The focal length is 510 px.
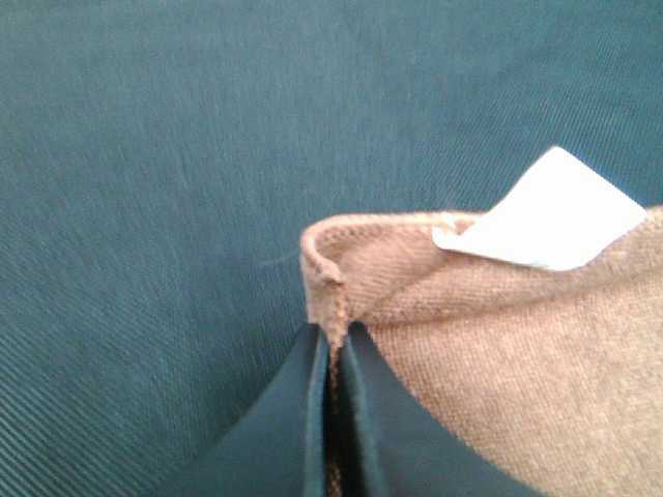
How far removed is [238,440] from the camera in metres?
0.072

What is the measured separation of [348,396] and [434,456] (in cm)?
2.5

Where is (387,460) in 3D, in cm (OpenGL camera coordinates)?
(0.8, -3.0, -6.6)

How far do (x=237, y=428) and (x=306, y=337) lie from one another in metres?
0.033

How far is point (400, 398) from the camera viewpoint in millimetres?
84

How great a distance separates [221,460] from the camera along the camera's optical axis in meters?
0.067

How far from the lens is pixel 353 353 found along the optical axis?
0.325 ft

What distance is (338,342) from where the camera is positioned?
10.6cm

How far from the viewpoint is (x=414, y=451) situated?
0.069 m

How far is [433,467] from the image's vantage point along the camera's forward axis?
2.55 inches

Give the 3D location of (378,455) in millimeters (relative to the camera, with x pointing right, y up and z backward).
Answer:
(6, -30, -68)

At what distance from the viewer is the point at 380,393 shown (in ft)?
0.280

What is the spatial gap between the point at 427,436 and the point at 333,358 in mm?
34

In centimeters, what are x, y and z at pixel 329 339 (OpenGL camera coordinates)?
(0.0, -2.4, -10.7)

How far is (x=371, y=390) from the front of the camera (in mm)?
86
